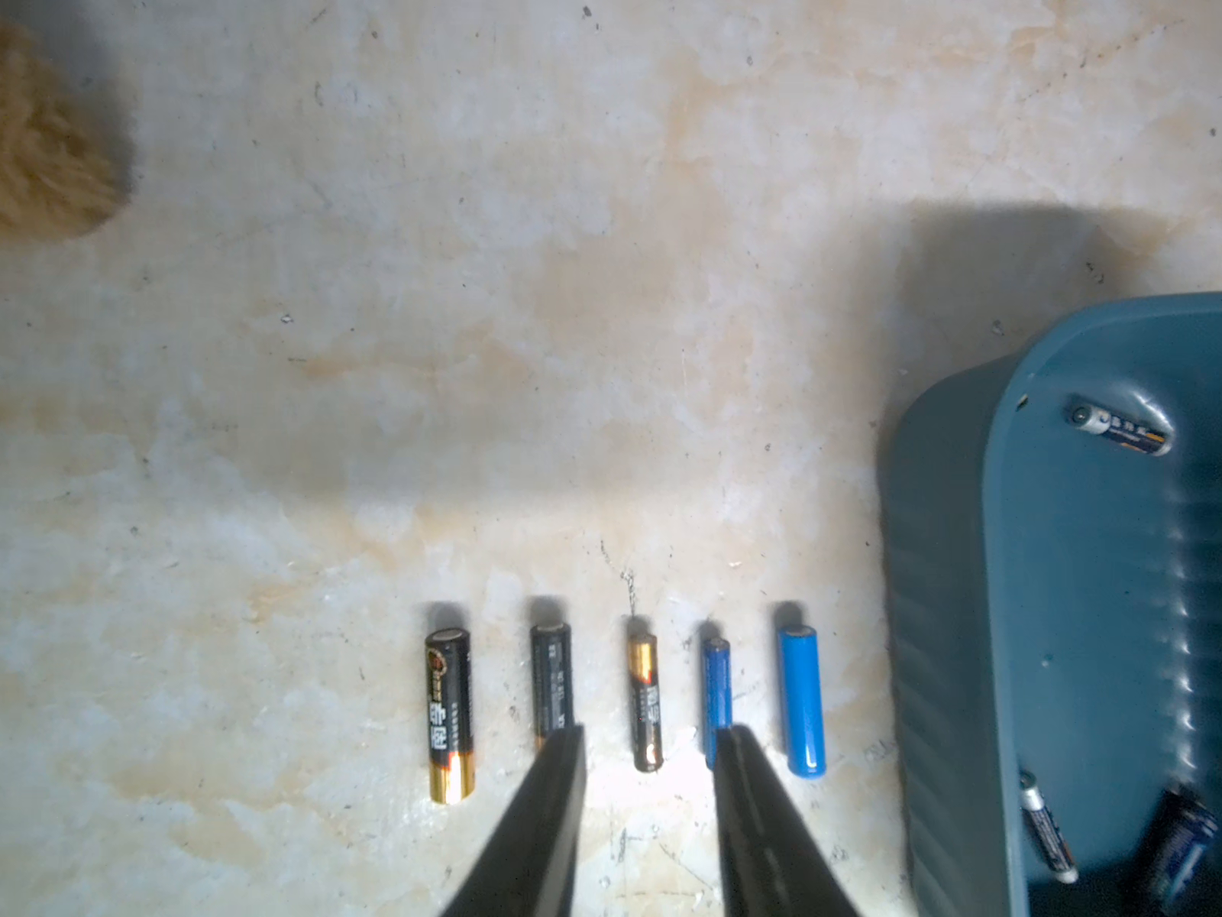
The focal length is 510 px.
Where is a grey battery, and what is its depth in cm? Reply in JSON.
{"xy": [1091, 418], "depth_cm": 20.4}
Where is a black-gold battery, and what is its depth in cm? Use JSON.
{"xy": [643, 644], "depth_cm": 17.7}
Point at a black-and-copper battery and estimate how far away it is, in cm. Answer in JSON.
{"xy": [449, 644], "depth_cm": 16.3}
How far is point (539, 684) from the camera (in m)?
0.168
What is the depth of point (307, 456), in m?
0.168
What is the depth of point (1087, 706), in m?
0.213
